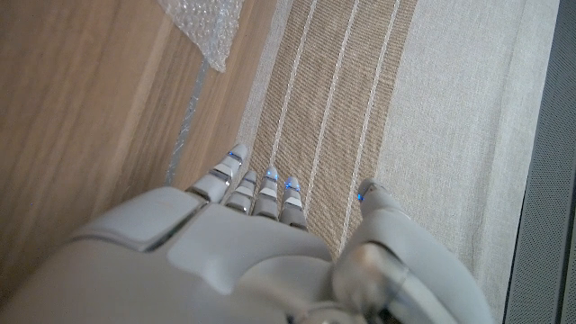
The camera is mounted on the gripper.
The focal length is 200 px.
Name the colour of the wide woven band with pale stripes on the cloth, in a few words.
Brownish tan

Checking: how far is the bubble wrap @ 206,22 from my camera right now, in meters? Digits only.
0.204

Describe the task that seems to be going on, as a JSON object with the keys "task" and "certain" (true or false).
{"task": "reaching toward or touching a striped cloth on a surface", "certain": false}

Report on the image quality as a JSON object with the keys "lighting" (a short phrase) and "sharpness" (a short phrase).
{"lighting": "soft and fairly even", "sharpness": "slightly soft"}

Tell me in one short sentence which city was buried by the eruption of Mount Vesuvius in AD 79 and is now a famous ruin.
Pompeii was buried by the eruption of Mount Vesuvius in AD 79.

